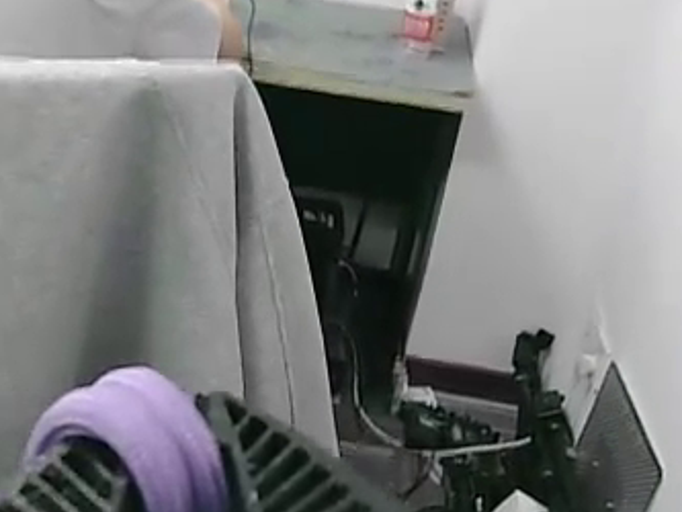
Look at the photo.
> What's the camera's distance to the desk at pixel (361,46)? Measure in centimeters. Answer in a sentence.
The camera is separated from the desk at pixel (361,46) by 187.1 centimeters.
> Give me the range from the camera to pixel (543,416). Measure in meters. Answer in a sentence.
Pixel (543,416) sits 1.655 meters from the camera.
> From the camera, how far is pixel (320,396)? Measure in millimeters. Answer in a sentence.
Pixel (320,396) has a depth from the camera of 860 millimeters.
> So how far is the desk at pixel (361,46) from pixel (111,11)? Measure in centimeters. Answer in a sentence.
From the desk at pixel (361,46) to pixel (111,11) it is 102.8 centimeters.
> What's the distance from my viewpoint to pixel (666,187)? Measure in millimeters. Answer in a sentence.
Pixel (666,187) is at a depth of 1447 millimeters.
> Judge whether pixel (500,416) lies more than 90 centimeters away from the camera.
Yes
